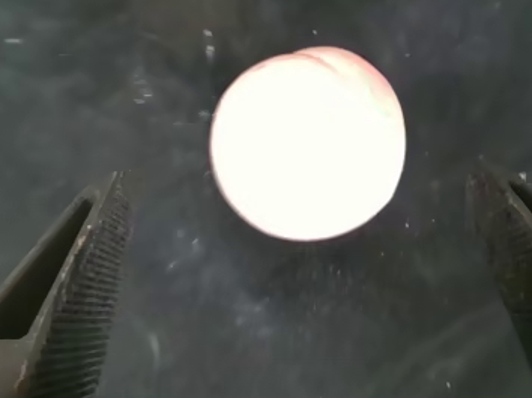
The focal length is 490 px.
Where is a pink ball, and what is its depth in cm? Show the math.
Pixel: (308, 144)
Edges: (212, 170), (403, 122)
Size in pixels = √((403 − 212)² + (170 − 122)²) = 197 px
Real size ≈ 6.6 cm
Distance from the camera = focal length × real size / size in pixels = 490 × 6.6 / 197 = 16.4 cm
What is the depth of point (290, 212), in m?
0.168
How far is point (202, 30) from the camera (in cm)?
17.8
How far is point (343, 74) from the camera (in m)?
0.160
